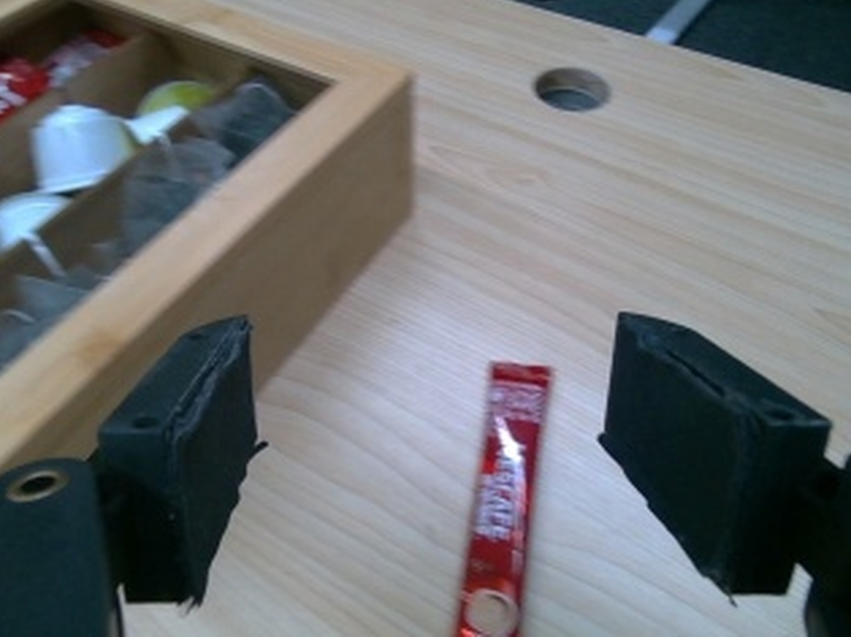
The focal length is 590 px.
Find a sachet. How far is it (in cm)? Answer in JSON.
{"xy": [502, 491], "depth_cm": 22.2}
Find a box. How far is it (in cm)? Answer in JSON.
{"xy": [218, 264], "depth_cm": 20.0}
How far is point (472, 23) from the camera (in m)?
0.44
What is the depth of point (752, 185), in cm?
32.9
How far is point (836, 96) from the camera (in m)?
0.37
